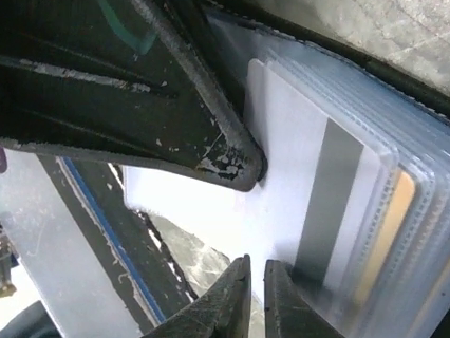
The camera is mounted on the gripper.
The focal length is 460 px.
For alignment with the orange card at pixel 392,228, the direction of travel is right.
